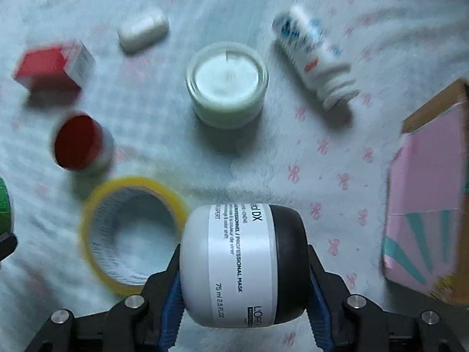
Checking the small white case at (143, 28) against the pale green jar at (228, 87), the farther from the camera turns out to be the small white case.
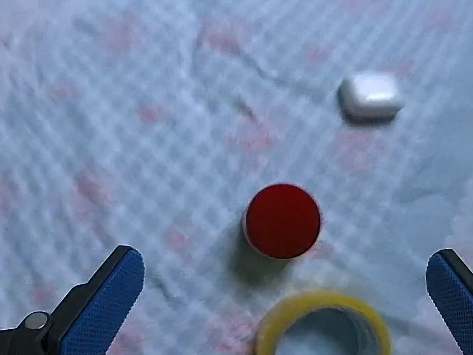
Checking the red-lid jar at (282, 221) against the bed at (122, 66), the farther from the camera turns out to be the bed.
